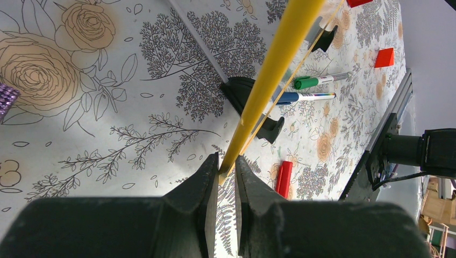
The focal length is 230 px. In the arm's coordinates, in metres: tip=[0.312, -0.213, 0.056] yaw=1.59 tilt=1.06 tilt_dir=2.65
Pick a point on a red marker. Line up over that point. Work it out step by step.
Red marker: pixel (284, 177)
Going straight down, the gripper lands at: (187, 154)
Offset right in the picture ≈ 0.123 m
Offset up in the picture ≈ -0.034 m
Picture right, in the arm's axes = (cos(yaw), sin(yaw)) = (cos(1.59), sin(1.59)) = (-0.019, 1.000)
Picture up, in the arm's axes = (-sin(yaw), cos(yaw)) = (-1.000, -0.019)
Move = offset right * picture right + offset up * picture up = 0.123 * (-0.019, 1.000) + (-0.034) * (-1.000, -0.019) = (0.032, 0.124) m
New position = tip + move = (0.312, -0.213) + (0.032, 0.124) = (0.344, -0.089) m
Length of the move = sqrt(0.032^2 + 0.124^2) = 0.128 m
Lined up already (within 0.02 m)? 0.128 >= 0.02, so no
